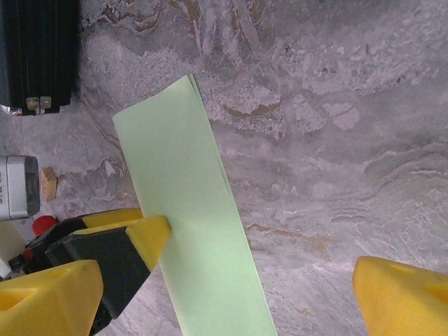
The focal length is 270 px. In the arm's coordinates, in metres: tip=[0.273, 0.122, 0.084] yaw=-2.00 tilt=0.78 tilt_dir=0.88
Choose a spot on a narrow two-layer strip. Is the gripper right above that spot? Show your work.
Narrow two-layer strip: at (193, 210)
Going straight down, the gripper lands at: (319, 209)
Error right in the picture ≈ -0.103 m
Error up in the picture ≈ -0.028 m
Picture right, in the arm's axes = (cos(yaw), sin(yaw)) = (cos(-2.00), sin(-2.00)) = (-0.416, -0.909)
Picture up, in the arm's axes = (-sin(yaw), cos(yaw)) = (0.909, -0.416)
Move = error right · picture right + error up · picture up = -0.103 · (-0.416, -0.909) + (-0.028) · (0.909, -0.416) = (0.017, 0.105) m
Goal = tip + move = (0.273, 0.122) + (0.017, 0.105) = (0.290, 0.227) m
Distance to move = √(0.017² + 0.105²) = 0.106 m
Lined up (within 0.02 m)? 0.106 ≥ 0.02, so no
